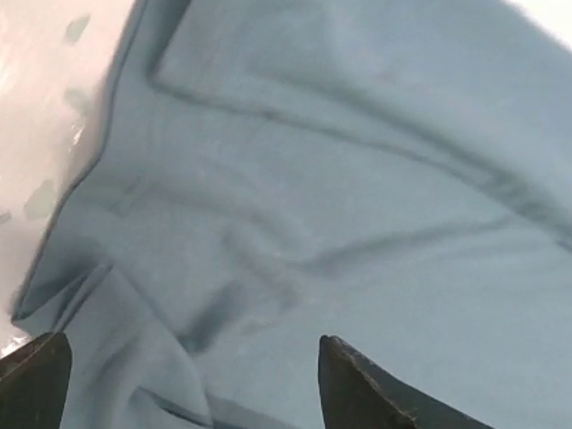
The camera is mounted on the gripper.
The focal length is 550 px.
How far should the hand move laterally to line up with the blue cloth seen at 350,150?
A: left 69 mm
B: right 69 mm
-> B
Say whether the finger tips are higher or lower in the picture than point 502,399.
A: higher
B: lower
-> A
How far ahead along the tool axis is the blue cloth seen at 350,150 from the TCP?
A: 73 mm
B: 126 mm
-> B
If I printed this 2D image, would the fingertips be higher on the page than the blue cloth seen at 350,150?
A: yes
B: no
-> B
